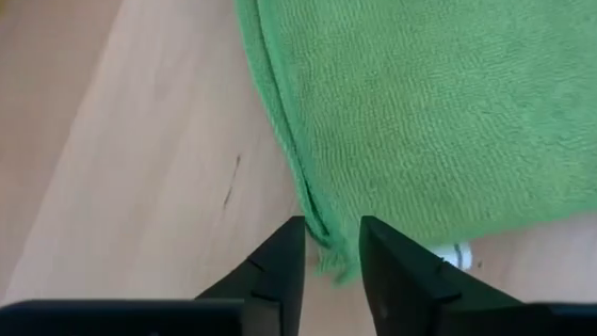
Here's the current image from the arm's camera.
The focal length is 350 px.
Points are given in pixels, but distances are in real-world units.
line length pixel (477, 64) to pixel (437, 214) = 6.2 cm
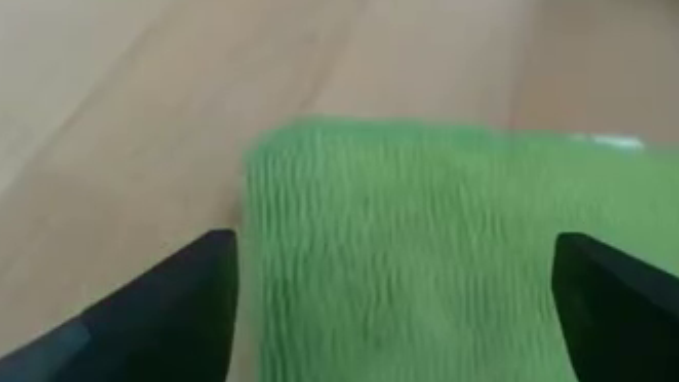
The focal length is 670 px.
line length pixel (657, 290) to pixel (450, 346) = 5.5 cm
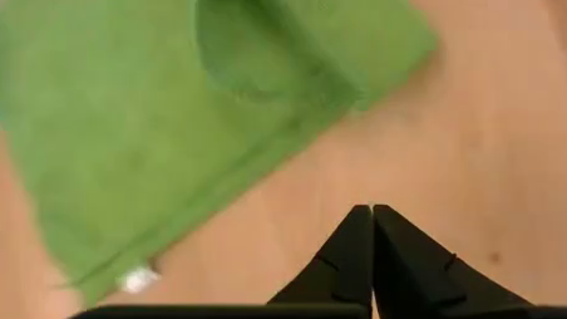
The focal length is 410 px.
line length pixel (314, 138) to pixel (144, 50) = 11.4 cm
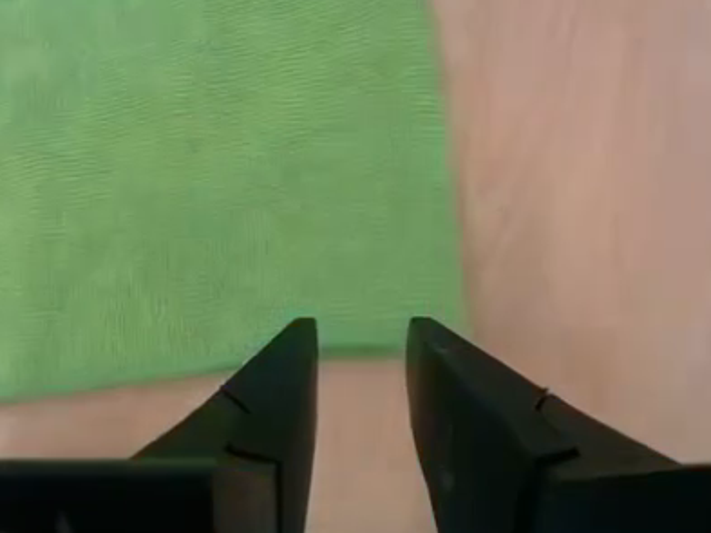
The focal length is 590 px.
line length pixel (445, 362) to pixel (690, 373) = 9.5 cm
